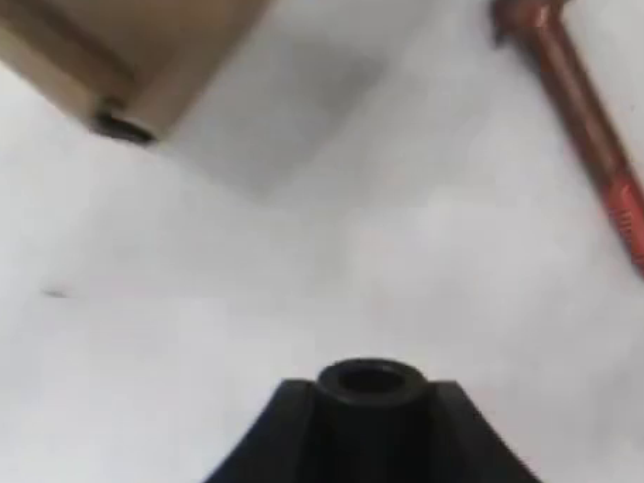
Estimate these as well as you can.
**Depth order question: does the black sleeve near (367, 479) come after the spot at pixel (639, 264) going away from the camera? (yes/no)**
no

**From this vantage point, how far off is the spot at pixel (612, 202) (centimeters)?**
roughly 17.0 centimeters

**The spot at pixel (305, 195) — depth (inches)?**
roughly 7.1 inches

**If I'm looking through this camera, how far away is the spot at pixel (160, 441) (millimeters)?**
roughly 188 millimeters

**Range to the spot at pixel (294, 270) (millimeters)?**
roughly 182 millimeters

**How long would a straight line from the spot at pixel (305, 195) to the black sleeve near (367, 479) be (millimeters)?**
roughly 92 millimeters

